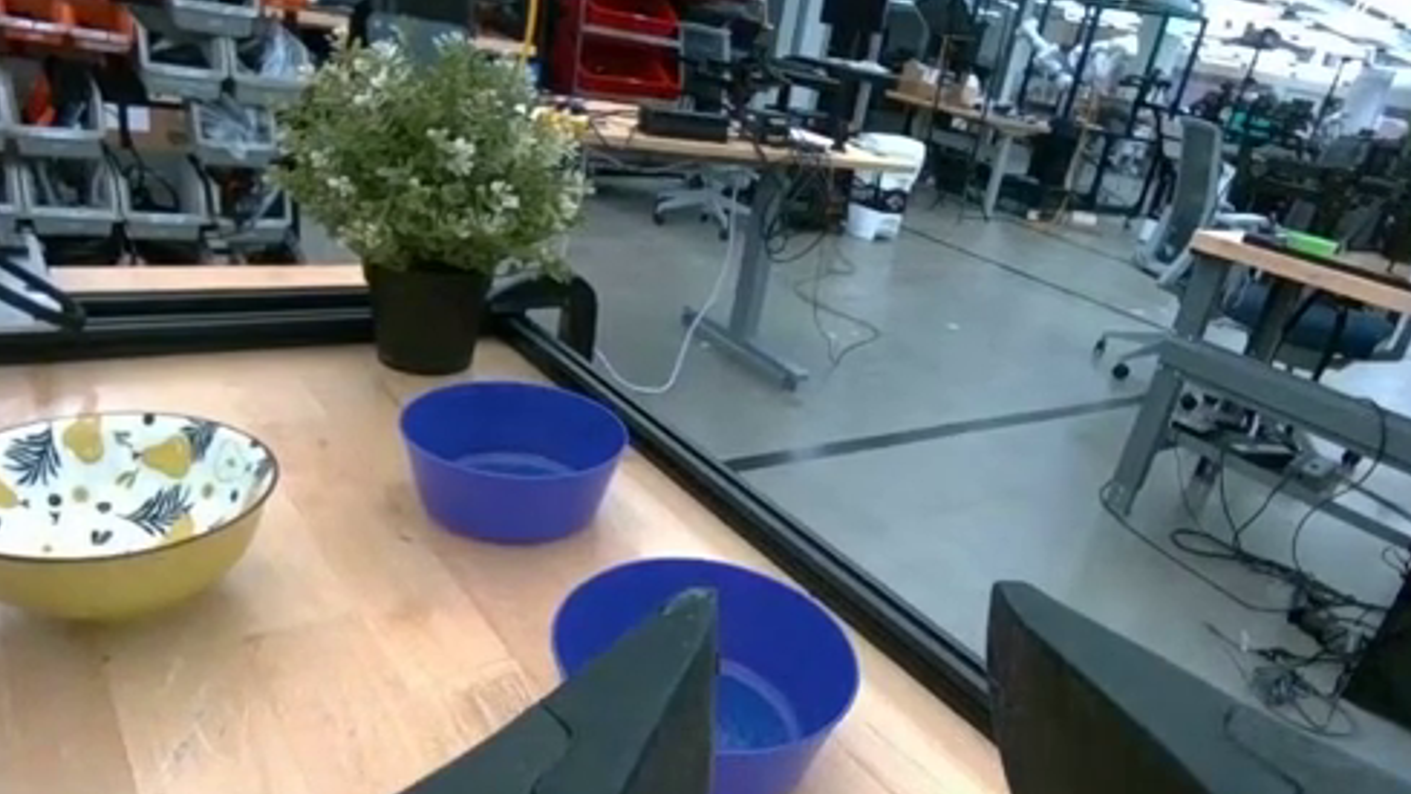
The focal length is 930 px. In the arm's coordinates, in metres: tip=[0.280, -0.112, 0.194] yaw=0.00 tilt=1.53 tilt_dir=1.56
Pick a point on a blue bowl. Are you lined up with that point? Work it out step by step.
Blue bowl: at (768, 671)
Where the gripper would land if it went straight down: below the image
Error right in the image ≈ 0.025 m
Error up in the image ≈ 0.244 m
Image right, in the arm's axes = (cos(yaw), sin(yaw)) = (cos(0.00), sin(0.00)) = (1.000, 0.000)
Image up, in the arm's axes = (-sin(yaw), cos(yaw)) = (0.000, 1.000)
Move = error right × image right + error up × image up = 0.025 × (1.000, 0.000) + 0.244 × (0.000, 1.000) = (0.025, 0.244) m
Target = tip + move = (0.280, -0.112) + (0.025, 0.244) = (0.305, 0.132) m
Length of the move = √(0.025² + 0.244²) = 0.245 m
Lined up (within 0.02 m)? 0.245 ≥ 0.02, so no
